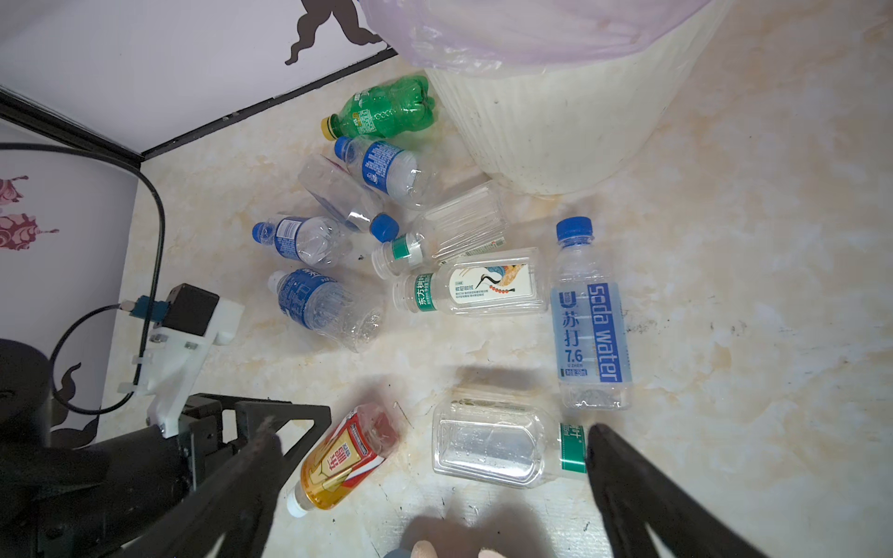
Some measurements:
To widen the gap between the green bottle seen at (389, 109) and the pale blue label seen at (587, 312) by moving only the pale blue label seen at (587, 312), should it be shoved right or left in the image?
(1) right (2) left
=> (1) right
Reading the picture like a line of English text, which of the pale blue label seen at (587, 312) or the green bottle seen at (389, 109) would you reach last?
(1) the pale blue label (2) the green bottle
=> (1) the pale blue label
